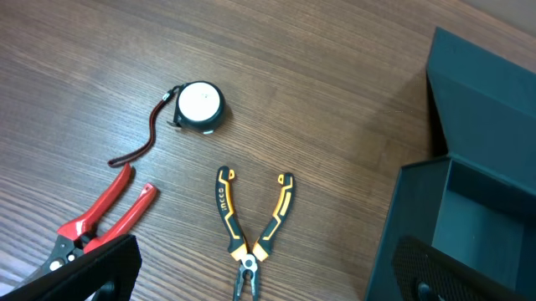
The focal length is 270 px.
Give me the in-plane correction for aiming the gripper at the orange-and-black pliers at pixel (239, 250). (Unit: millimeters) left 31 millimeters; down 150 millimeters
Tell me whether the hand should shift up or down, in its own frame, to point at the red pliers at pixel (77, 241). down
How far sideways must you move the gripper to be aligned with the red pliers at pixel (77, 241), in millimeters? left 195 millimeters
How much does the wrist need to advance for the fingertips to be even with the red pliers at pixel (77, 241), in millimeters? 135 millimeters
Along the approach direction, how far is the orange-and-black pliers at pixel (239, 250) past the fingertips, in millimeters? 143 millimeters
